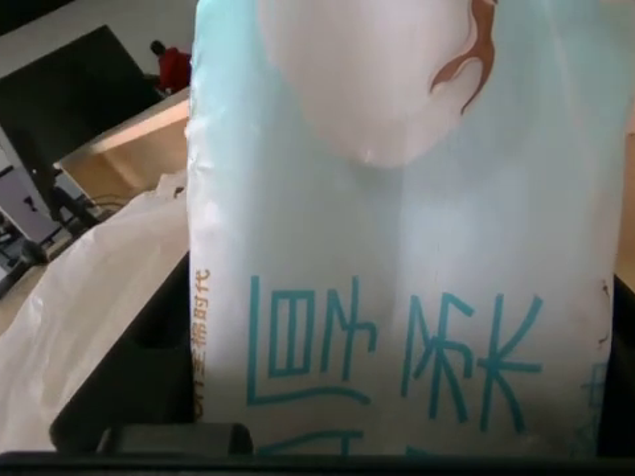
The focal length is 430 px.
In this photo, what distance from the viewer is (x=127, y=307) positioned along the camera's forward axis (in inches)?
14.83

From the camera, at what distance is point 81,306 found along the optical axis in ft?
1.243

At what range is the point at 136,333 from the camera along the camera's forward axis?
88 millimetres

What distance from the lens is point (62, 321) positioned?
14.58 inches

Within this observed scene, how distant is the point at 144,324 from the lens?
0.295 ft

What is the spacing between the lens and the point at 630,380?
7.2 cm

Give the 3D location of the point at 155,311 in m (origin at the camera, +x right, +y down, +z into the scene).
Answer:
(-0.033, 0.015, 0.093)

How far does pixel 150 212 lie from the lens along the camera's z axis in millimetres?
390

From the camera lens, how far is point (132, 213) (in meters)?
0.391
